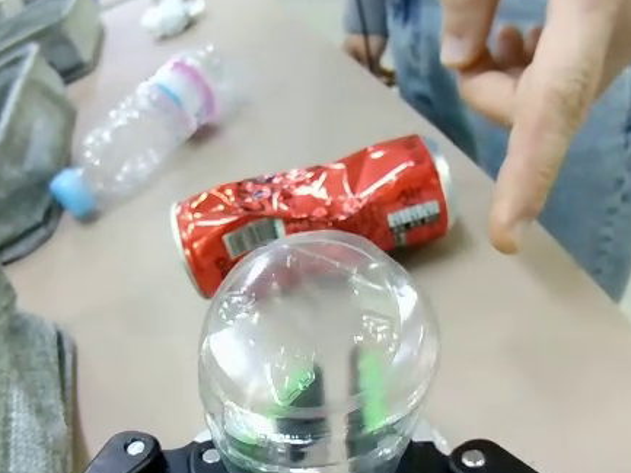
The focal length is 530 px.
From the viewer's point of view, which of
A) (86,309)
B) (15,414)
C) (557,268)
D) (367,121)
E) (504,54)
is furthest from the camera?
(367,121)

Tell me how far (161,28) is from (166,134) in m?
0.33

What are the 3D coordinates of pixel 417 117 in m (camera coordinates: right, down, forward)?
(0.069, -0.081, 0.351)

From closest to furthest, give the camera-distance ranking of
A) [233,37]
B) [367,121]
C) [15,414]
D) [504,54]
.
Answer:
1. [15,414]
2. [504,54]
3. [367,121]
4. [233,37]

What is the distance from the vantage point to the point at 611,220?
45.5cm

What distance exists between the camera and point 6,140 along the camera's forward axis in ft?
1.07

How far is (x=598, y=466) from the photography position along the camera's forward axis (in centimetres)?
15.9

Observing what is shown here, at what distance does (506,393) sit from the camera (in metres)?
0.19

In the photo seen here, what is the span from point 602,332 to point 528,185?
0.09 m

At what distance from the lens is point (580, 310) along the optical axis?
0.21 m

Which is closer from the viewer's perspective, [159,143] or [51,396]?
[51,396]

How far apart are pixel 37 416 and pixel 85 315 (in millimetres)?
100

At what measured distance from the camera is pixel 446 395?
0.20m

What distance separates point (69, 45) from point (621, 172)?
630 millimetres

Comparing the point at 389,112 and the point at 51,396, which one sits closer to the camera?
the point at 51,396

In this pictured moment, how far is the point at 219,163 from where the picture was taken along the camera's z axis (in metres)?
0.37

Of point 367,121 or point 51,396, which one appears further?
point 367,121

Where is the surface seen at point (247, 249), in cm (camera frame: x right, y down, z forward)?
(-3.1, 0.6, 23.9)

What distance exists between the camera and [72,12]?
24.28 inches

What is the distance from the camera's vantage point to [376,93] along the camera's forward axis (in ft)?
1.27

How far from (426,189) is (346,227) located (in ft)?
0.13

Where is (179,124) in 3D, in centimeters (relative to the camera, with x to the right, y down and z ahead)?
(-9.9, -8.3, 38.0)

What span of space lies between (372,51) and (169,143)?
0.36 m
